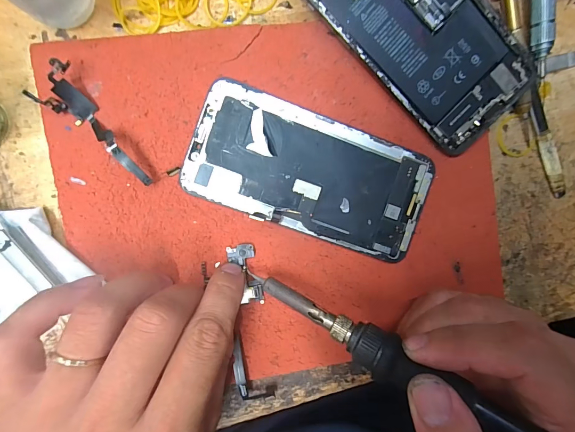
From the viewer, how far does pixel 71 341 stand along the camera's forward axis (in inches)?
5.32

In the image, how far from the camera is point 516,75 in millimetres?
185

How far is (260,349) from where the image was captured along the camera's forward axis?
0.199 m

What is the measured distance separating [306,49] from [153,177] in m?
0.114

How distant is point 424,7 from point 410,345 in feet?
0.579

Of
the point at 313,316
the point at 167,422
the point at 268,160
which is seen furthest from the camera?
the point at 268,160

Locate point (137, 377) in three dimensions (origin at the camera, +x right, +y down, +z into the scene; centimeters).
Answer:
(-5.8, 6.3, 13.1)

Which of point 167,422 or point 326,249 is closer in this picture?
point 167,422

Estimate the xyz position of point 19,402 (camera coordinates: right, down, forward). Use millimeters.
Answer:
(-104, 72, 133)

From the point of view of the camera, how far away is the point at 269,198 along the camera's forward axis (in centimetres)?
19.0

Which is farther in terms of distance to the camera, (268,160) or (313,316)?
(268,160)

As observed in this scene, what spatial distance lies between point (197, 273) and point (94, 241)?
0.193ft

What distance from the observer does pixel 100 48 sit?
177 mm

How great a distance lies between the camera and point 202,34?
18.1 centimetres

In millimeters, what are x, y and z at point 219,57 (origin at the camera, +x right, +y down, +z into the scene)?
(-38, -89, 183)

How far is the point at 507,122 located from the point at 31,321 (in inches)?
10.84

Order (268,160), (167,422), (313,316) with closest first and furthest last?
(167,422) → (313,316) → (268,160)

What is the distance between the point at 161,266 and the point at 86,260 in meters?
0.040

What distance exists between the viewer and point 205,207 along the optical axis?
0.624 feet

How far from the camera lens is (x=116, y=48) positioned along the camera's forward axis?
0.581 feet

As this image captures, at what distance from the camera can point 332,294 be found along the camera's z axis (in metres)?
0.200

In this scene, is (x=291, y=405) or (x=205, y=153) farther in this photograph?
(x=291, y=405)

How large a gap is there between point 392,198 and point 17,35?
0.224m
